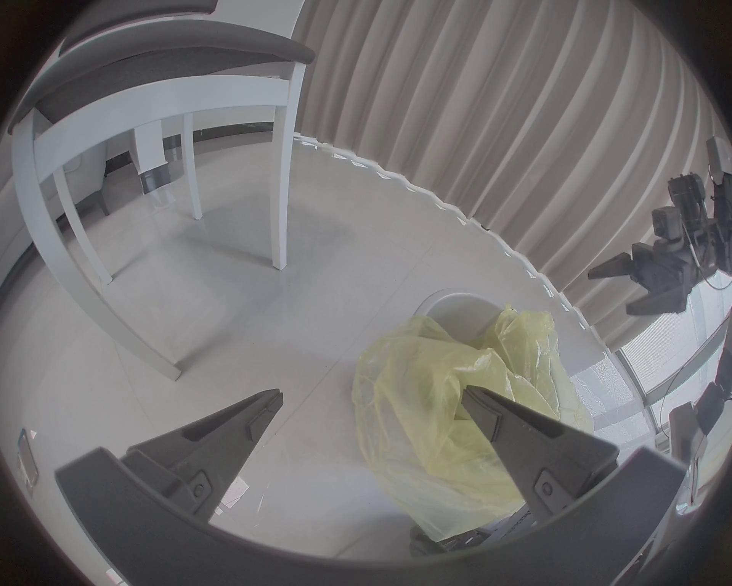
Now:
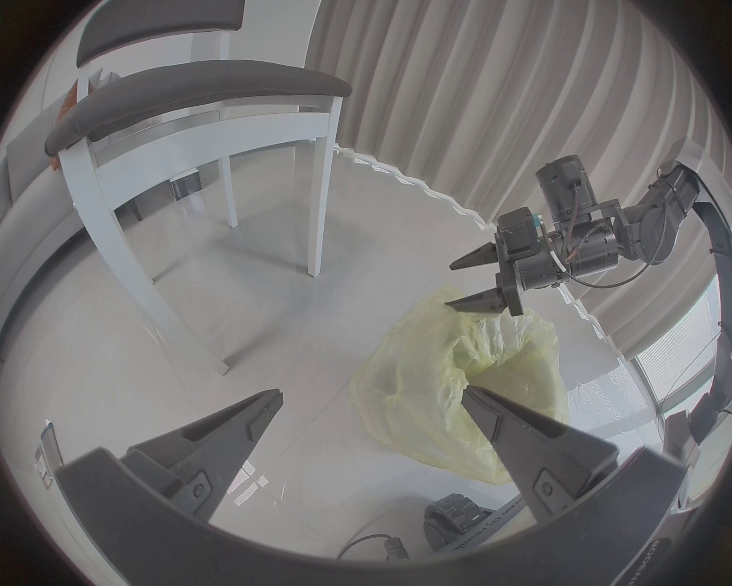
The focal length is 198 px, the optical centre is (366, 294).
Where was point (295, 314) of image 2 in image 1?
[256, 312]
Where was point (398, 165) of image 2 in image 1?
[378, 159]
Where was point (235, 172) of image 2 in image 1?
[205, 164]
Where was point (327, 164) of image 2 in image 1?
[287, 137]
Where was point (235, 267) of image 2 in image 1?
[195, 261]
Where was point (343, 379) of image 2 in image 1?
[309, 384]
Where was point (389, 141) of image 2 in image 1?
[368, 136]
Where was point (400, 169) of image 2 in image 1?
[380, 164]
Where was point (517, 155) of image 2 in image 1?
[499, 149]
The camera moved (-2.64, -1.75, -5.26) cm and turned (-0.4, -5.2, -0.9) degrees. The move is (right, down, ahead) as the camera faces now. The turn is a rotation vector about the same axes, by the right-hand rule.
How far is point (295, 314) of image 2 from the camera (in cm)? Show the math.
In image 1: (256, 312)
Lens distortion: too large to triangulate
Estimated depth ≈ 46.1 cm
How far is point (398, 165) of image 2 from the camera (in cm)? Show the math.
In image 1: (378, 159)
Lens distortion: too large to triangulate
Estimated depth ≈ 128.2 cm
